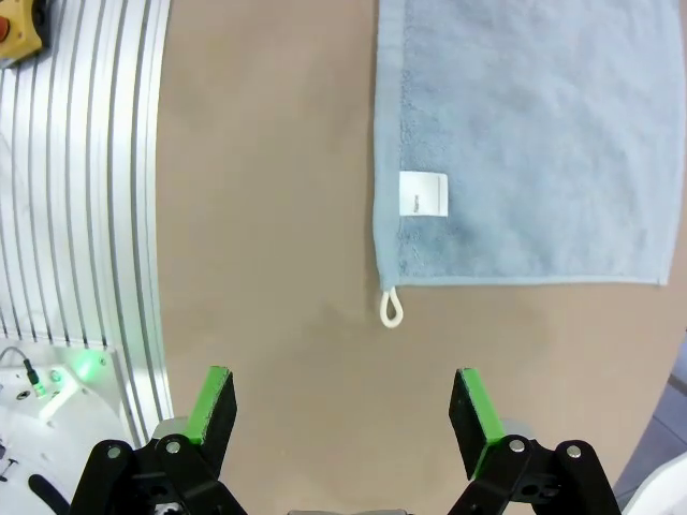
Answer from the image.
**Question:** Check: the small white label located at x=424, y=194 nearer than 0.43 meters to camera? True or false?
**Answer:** true

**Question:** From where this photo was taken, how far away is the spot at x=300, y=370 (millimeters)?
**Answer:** about 295 millimeters

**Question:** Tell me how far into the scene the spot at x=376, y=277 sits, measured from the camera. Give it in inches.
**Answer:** about 11.1 inches

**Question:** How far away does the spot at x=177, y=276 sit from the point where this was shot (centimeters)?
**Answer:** about 26.2 centimeters

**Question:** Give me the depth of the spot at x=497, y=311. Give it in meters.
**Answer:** about 0.303 meters

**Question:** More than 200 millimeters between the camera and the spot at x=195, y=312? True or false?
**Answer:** true

